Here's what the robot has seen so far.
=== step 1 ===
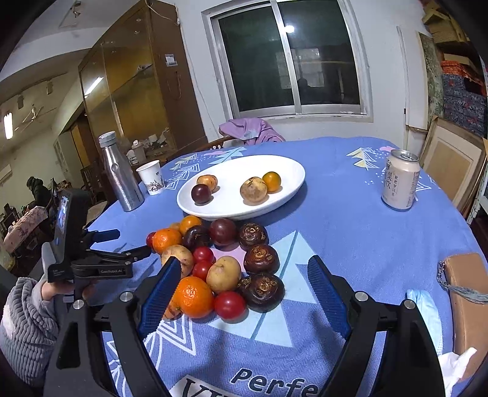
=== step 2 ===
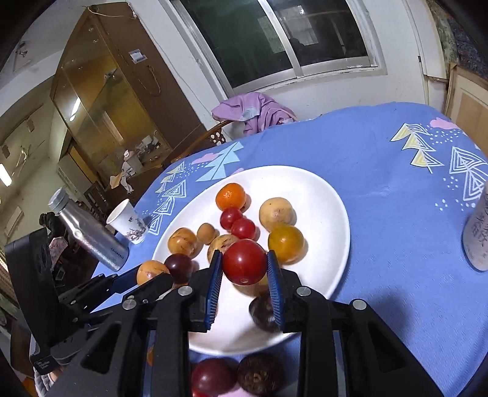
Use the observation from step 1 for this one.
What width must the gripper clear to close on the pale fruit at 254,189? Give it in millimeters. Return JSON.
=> {"result_mm": 44}
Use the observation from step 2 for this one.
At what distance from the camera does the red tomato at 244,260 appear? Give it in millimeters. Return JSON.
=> {"result_mm": 108}
